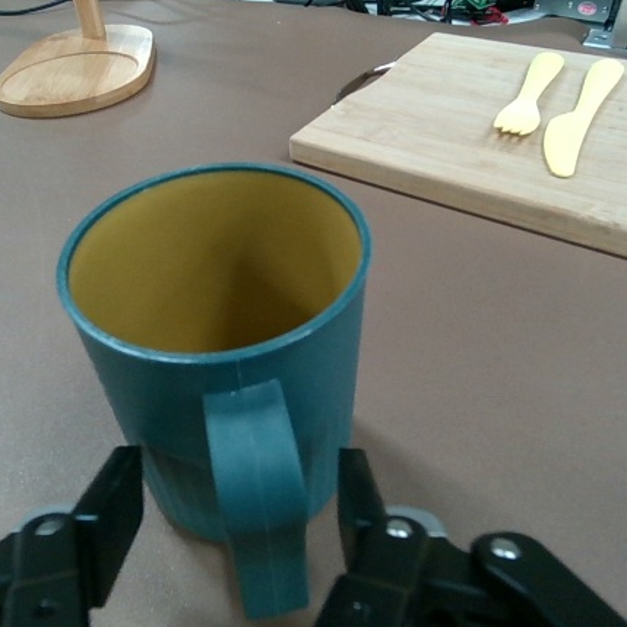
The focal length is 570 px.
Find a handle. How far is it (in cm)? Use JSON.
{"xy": [250, 437], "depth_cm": 11.8}
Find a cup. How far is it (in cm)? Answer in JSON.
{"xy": [212, 282], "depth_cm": 19.8}
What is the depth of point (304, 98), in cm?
45.8
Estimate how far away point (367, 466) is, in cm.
14.7
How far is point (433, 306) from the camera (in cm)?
26.6
